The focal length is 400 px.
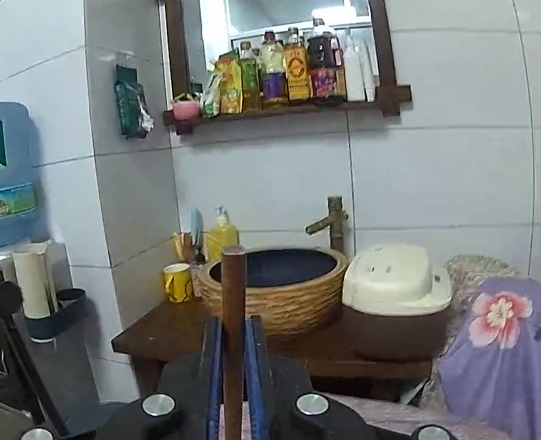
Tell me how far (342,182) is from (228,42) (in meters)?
0.586

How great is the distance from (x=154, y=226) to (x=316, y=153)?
1.806ft

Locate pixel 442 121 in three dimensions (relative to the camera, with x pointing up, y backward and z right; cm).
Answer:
(29.3, -107.5, 51.8)

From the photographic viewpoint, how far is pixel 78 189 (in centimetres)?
95.9

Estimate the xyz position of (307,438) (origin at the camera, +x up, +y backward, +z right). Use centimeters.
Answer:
(-4.3, -7.0, 0.8)

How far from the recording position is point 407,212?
1.157 meters

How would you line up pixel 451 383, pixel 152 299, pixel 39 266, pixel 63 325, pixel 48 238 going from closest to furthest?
pixel 451 383, pixel 39 266, pixel 63 325, pixel 48 238, pixel 152 299

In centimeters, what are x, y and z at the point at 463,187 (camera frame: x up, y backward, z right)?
(10.0, -109.7, 58.7)

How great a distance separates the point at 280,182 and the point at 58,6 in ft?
2.844

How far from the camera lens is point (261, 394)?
3.18 inches

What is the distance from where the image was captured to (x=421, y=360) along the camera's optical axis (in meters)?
0.751

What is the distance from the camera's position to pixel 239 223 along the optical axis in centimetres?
130.0

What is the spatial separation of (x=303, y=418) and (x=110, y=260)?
1.006 metres

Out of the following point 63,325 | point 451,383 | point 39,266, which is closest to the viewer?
point 451,383

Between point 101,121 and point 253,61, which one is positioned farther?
point 253,61

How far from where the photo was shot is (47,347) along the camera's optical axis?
860 millimetres

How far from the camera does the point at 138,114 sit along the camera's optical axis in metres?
1.024

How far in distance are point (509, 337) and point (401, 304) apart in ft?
0.825

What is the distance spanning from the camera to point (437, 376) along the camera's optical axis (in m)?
0.735

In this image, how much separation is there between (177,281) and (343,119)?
708 millimetres

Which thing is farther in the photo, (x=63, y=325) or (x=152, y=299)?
(x=152, y=299)

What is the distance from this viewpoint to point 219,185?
50.94 inches
